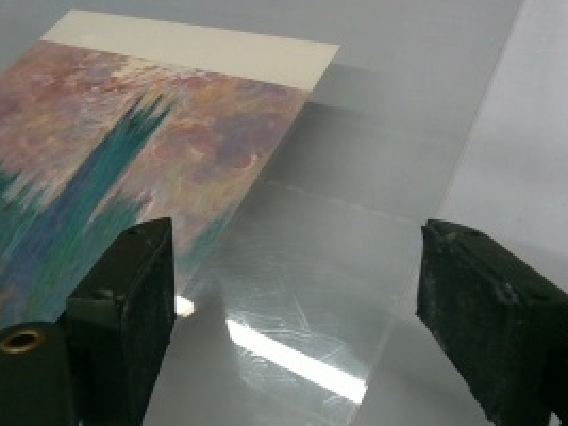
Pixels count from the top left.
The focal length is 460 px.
1. How far from the camera would you say the point at (324, 92) is? Give it in cm. Use a full sentence.
The distance between the lens and the point at (324, 92) is 17.8 cm.
2. the depth at the point at (443, 43)? Give it in cm. Use a full sentence.
Measured from the camera, the point at (443, 43) is 17.3 cm away.
3. Give me the depth of the sheet located at (341, 233). Give it in cm. Use a full sentence.
The distance between the lens and the sheet located at (341, 233) is 15.2 cm.
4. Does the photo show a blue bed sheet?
No.
